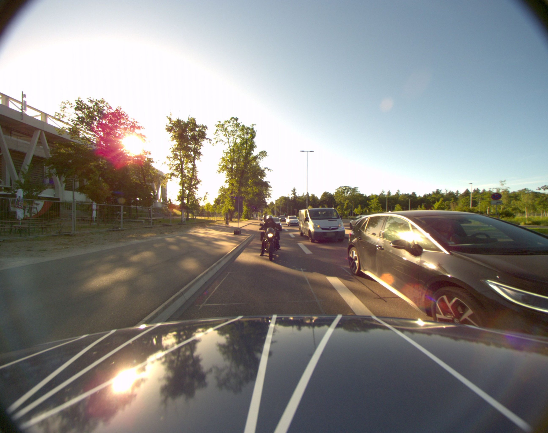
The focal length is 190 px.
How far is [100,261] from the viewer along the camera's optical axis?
6325 millimetres

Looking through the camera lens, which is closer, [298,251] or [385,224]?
[385,224]

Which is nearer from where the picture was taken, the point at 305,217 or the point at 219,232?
the point at 305,217

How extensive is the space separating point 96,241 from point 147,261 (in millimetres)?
6548

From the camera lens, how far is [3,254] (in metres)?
6.79

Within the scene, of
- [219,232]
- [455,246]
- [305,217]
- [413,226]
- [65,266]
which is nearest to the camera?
[413,226]

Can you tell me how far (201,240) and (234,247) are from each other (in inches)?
134

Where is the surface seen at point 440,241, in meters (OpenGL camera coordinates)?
(3.02, -0.41, -3.51)

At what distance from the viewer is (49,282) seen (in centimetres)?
438

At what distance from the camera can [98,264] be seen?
5.98 meters

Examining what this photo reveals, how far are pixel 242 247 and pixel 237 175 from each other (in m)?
33.3

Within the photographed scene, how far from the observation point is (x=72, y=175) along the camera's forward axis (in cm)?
2437

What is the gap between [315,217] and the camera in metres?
12.3

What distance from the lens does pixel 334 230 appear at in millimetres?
10220

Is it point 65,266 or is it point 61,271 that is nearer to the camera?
point 61,271

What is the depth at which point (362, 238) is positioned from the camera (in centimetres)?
436

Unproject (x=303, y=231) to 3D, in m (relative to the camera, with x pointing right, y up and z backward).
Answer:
(1.87, -0.84, -12.82)

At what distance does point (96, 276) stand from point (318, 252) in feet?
24.1

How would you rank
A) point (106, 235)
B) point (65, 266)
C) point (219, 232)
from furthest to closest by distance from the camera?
point (219, 232) → point (106, 235) → point (65, 266)

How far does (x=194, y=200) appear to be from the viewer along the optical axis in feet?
119

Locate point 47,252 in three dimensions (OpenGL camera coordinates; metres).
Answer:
(-8.63, -1.30, -7.28)

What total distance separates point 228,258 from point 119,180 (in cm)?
3022

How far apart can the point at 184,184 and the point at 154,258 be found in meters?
29.6
